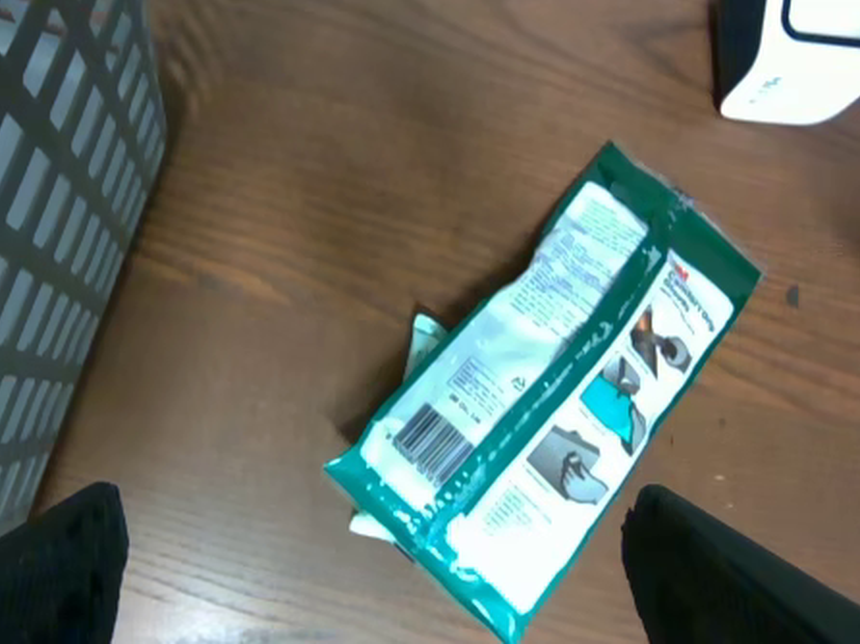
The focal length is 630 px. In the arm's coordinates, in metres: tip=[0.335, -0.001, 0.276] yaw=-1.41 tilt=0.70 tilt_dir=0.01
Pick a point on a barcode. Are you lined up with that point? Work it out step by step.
Barcode: at (429, 436)
Going straight down, the gripper lands at: (307, 463)
Offset right in the image: about 0.064 m
Offset up in the image: about 0.016 m
Image right, in the arm's axes = (cos(yaw), sin(yaw)) = (cos(-1.41), sin(-1.41)) = (0.160, -0.987)
Image up, in the arm's axes = (-sin(yaw), cos(yaw)) = (0.987, 0.160)
Move = offset right * image right + offset up * image up = 0.064 * (0.160, -0.987) + 0.016 * (0.987, 0.160) = (0.026, -0.061) m
Goal = tip + move = (0.335, -0.001) + (0.026, -0.061) = (0.361, -0.062) m
Length of the move = sqrt(0.026^2 + (-0.061)^2) = 0.066 m
Lined up (within 0.02 m)? 0.066 >= 0.02, so no
